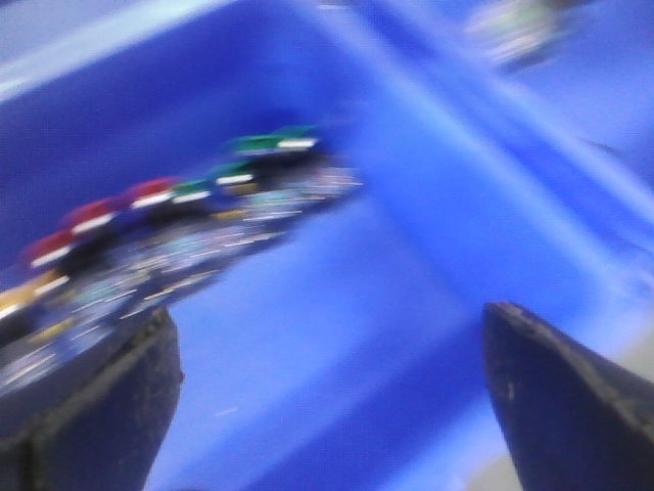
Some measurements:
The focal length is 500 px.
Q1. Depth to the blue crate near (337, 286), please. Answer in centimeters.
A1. 42.9 centimeters or so.

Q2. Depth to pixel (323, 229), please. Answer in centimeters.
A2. 45.3 centimeters or so.

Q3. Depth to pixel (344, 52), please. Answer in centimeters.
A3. 35.0 centimeters or so.

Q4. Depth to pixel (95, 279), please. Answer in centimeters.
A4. 36.3 centimeters or so.

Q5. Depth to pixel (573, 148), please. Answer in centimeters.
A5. 29.8 centimeters or so.

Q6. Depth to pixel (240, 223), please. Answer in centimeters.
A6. 42.1 centimeters or so.

